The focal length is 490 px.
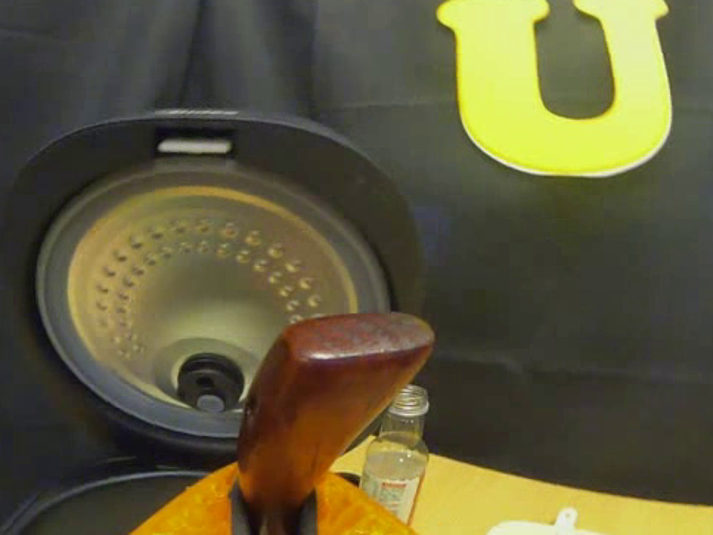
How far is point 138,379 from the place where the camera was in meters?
0.256

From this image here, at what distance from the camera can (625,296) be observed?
0.546 meters

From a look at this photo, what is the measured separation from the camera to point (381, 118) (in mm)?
692

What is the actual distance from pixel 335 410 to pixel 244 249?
0.158 metres

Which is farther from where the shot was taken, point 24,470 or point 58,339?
point 24,470

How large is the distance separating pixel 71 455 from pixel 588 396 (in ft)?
2.830

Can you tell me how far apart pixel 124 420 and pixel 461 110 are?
601 mm

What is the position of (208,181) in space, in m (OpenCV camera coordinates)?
(-0.064, -0.044, 0.198)

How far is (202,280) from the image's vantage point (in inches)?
9.43

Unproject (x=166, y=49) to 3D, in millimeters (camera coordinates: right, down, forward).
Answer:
(-389, -535, 857)

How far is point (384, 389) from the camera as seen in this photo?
8.6cm

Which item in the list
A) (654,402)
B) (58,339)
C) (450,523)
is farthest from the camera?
(654,402)

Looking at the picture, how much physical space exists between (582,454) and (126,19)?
3.920 feet

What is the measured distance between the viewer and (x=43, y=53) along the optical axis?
0.638 metres

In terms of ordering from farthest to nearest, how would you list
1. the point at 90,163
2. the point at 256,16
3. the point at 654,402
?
1. the point at 256,16
2. the point at 654,402
3. the point at 90,163

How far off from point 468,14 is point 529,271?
44.0cm

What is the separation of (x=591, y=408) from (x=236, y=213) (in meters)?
0.571

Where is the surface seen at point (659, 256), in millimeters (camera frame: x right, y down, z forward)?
(398, -15, 525)

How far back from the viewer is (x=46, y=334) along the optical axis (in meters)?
0.223

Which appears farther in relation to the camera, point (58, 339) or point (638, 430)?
point (638, 430)

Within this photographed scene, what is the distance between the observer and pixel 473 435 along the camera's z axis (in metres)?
0.635

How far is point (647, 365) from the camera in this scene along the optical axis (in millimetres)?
530

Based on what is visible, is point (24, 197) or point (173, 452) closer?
point (24, 197)
